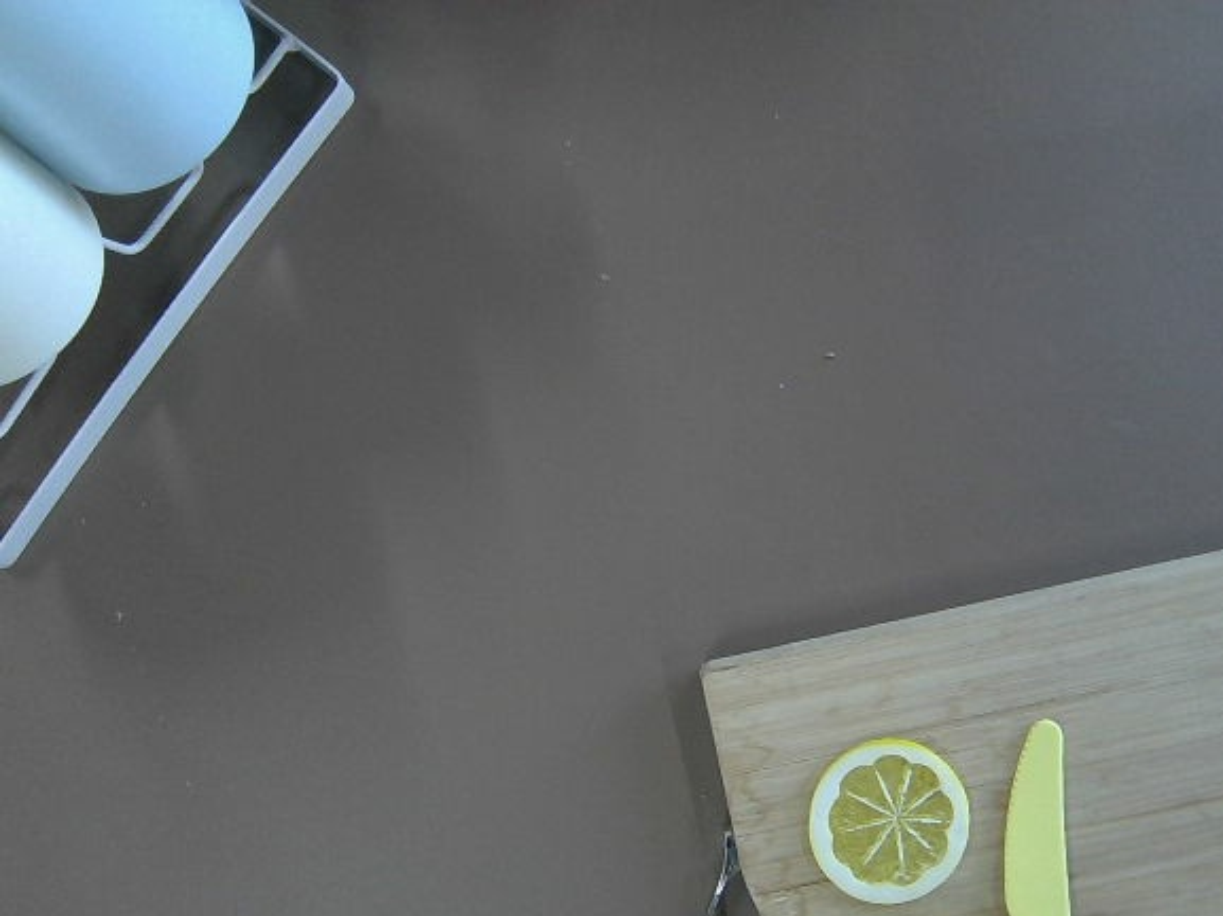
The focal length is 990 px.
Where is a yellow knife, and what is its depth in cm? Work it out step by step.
Location: (1033, 842)
Endpoints: (1006, 871), (1065, 868)
Apparent size = √((1065 − 1006)² + (871 − 868)²) = 59 px
Physical size ≈ 2.1 cm
Depth = focal length × physical size ÷ apparent size = 990 × 2.1 ÷ 59 = 35.2 cm
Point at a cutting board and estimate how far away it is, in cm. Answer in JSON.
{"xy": [1194, 677], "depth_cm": 35.8}
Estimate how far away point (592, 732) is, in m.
0.373
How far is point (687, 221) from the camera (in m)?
0.375
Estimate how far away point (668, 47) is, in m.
0.376
